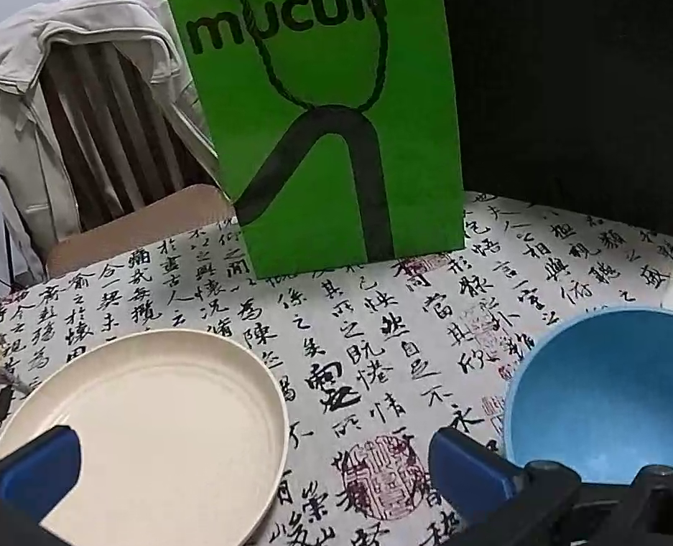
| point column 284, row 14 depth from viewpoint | 31.3 cm. |
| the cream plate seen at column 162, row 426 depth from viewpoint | 33.0 cm. |
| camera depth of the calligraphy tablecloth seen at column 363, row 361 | 35.3 cm. |
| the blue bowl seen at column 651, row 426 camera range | 25.3 cm. |
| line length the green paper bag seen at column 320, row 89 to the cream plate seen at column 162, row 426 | 24.9 cm. |
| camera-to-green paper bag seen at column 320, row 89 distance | 34.5 cm. |
